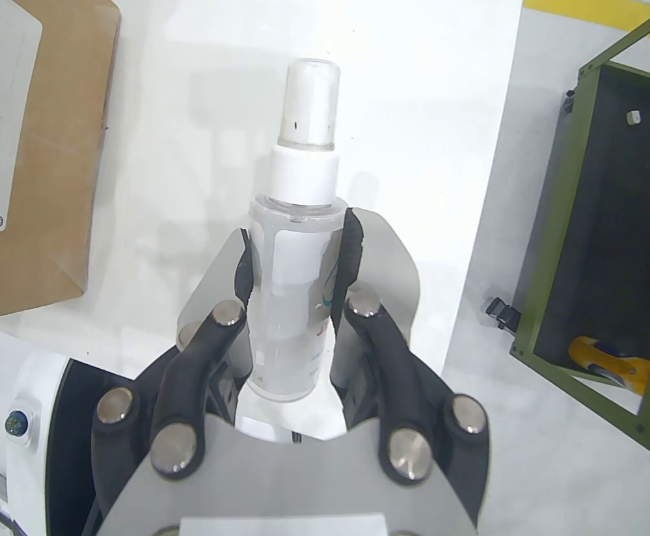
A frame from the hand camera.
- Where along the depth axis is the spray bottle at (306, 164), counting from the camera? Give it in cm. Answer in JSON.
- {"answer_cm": 9.9}
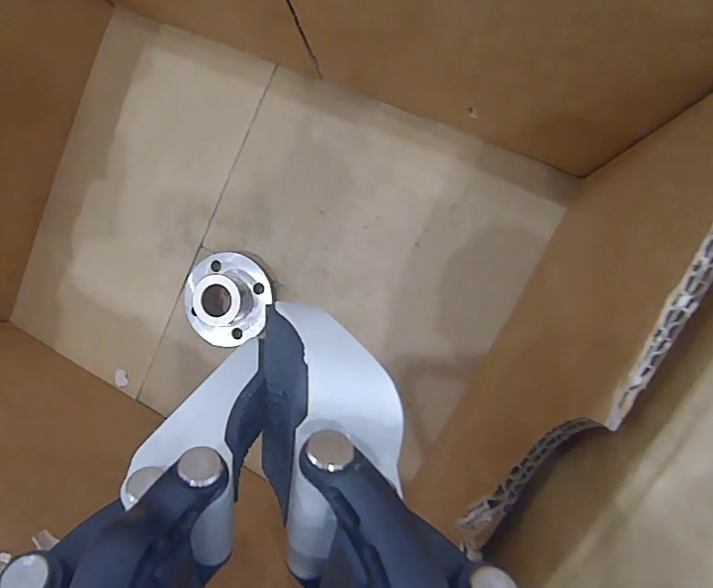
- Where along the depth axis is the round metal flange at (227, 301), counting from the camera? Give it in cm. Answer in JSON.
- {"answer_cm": 27.0}
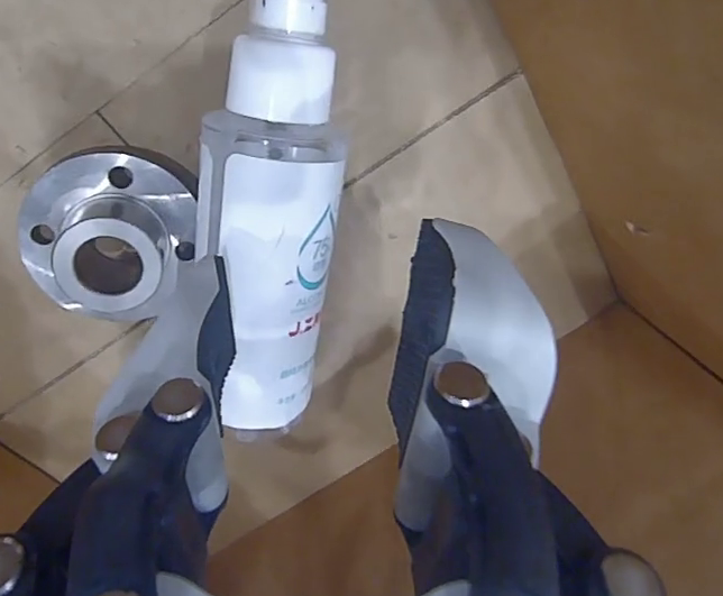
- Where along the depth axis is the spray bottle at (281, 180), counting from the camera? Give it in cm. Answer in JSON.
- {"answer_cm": 12.8}
